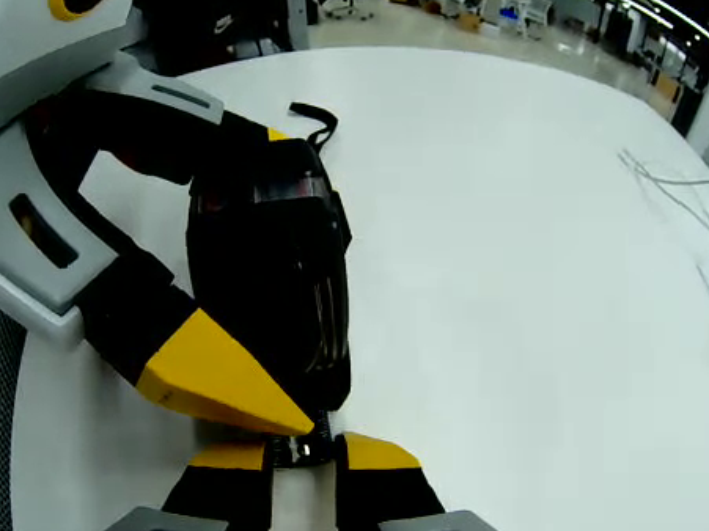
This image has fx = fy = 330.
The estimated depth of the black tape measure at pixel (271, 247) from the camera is 81 mm.
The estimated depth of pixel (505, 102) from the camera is 325 mm.
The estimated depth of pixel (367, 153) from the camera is 247 mm.
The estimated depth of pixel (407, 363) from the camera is 149 mm.
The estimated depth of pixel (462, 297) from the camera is 169 mm.
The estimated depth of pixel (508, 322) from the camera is 160 mm.
